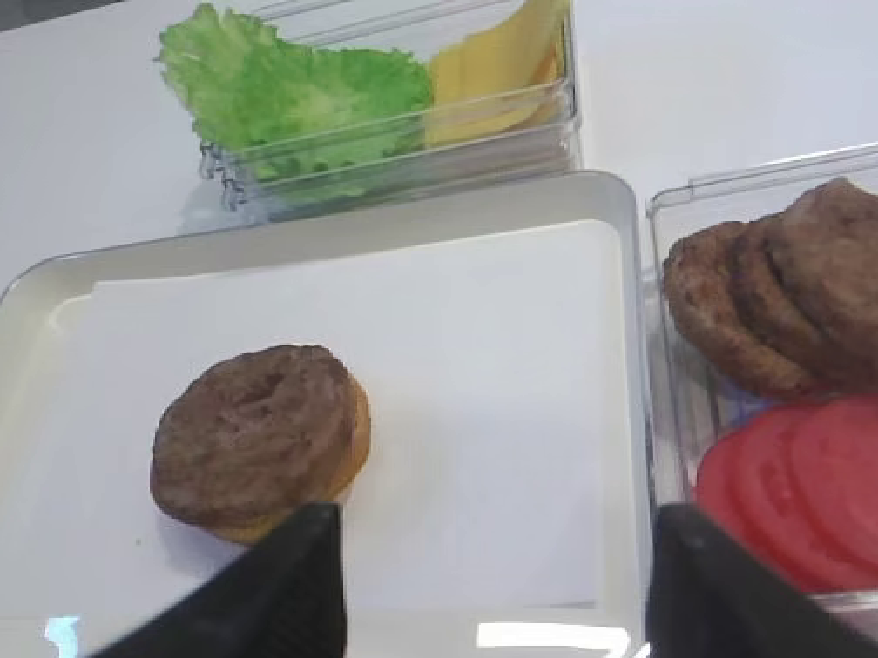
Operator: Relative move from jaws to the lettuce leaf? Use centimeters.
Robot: Left 13.2 centimetres / up 5.0 centimetres / forward 39.5 centimetres.
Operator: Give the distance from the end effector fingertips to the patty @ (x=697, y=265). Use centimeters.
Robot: 24.3 centimetres.
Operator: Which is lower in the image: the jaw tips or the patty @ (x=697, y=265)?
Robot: The jaw tips.
